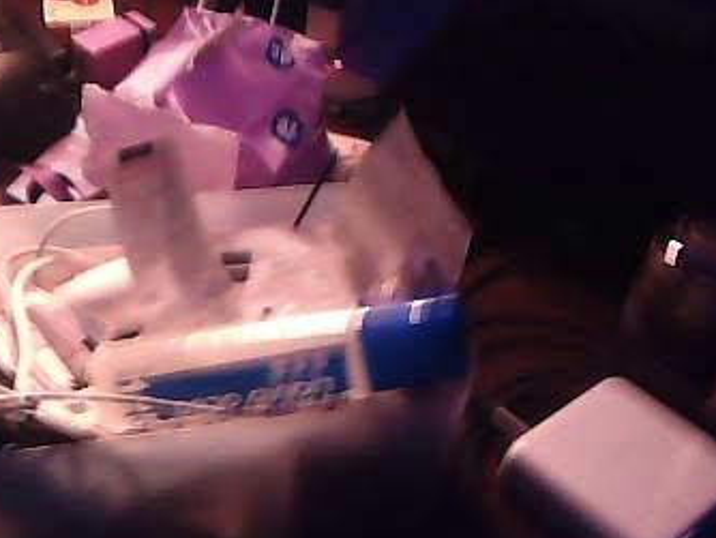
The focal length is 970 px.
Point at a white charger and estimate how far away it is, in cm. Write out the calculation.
Pixel: (616, 468)
Endpoints: (549, 417), (697, 527)
Apparent span = √((697 − 549)² + (527 − 417)²) = 184 px
Real span ≈ 7.7 cm
Depth = focal length × real span / apparent span = 970 × 7.7 / 184 = 40.6 cm
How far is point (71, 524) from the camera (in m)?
0.384
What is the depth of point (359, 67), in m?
0.682
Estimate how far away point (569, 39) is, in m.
0.746
